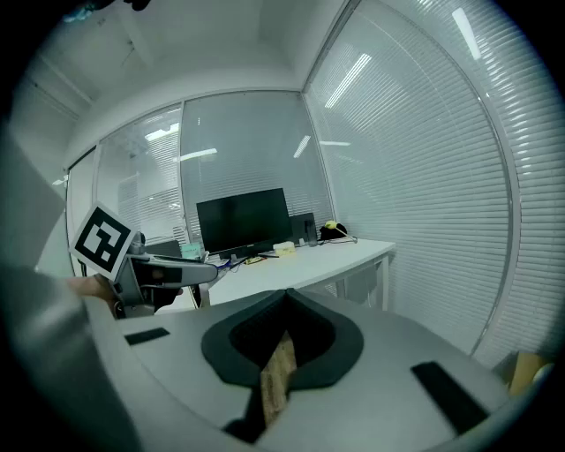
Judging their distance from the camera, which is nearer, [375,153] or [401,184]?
[401,184]

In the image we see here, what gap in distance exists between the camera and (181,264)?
0.14 meters

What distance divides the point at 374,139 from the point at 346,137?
0.869ft

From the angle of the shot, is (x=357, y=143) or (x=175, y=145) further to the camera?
(x=175, y=145)

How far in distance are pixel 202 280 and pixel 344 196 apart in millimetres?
1099

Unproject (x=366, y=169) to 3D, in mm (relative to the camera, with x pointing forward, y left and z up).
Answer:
(747, -533, 353)

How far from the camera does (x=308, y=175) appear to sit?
3.787 feet

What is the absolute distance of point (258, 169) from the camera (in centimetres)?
105.4

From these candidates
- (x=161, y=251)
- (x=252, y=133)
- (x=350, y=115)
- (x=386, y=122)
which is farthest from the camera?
(x=252, y=133)

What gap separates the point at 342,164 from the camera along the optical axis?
96.3cm

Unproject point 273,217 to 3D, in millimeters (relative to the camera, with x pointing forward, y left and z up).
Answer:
(909, 75, 47)

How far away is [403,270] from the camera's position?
593mm

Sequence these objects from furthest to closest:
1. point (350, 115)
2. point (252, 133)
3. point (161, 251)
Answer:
point (252, 133) > point (161, 251) > point (350, 115)

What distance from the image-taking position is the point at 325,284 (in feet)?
1.69

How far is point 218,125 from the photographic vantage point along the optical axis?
0.97 metres

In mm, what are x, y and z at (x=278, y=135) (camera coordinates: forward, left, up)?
(1096, 52, 821)

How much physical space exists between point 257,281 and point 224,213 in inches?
19.66

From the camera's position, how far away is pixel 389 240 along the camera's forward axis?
673mm

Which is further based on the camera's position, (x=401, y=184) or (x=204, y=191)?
(x=204, y=191)

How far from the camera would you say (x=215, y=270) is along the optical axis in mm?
167

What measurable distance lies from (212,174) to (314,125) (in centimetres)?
109.8

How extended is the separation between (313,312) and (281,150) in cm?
125.4

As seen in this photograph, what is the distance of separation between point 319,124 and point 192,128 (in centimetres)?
119.0
